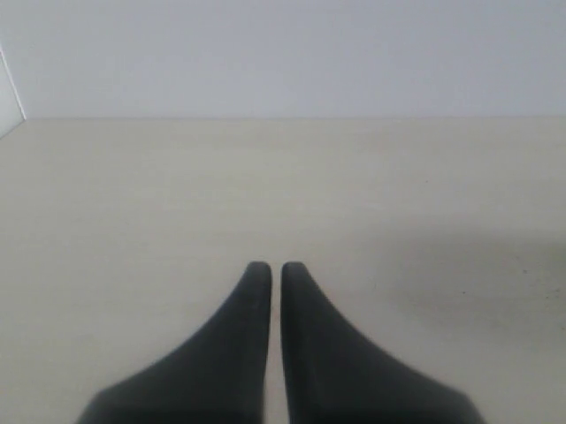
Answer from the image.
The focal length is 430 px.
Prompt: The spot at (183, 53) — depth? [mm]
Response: 637 millimeters

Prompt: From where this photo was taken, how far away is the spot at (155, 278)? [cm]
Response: 39.5 centimeters

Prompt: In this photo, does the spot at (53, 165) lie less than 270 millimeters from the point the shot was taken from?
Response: no

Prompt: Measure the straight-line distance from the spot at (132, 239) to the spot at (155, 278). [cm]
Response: 6.7 centimeters

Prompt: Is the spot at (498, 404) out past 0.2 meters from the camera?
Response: yes

